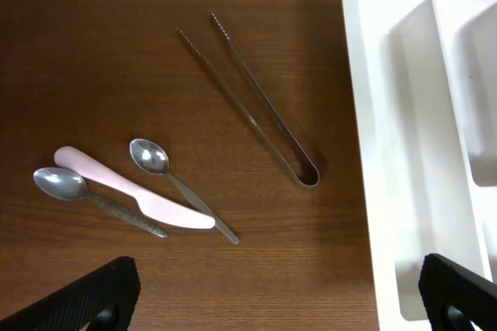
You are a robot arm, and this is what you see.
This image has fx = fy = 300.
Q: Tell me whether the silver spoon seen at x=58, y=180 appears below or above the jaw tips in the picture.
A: Above.
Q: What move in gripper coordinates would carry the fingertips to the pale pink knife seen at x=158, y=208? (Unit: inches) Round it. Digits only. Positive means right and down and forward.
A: [-5, 4, 7]
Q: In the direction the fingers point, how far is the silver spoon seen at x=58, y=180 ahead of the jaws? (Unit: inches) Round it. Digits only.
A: 7
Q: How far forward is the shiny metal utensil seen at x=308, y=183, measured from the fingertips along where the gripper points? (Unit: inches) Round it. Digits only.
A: 8
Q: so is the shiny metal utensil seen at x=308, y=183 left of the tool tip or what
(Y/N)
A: N.
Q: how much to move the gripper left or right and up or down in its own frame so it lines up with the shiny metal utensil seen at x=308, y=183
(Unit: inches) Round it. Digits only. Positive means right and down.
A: [1, 3]
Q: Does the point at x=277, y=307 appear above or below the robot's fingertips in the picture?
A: Below.
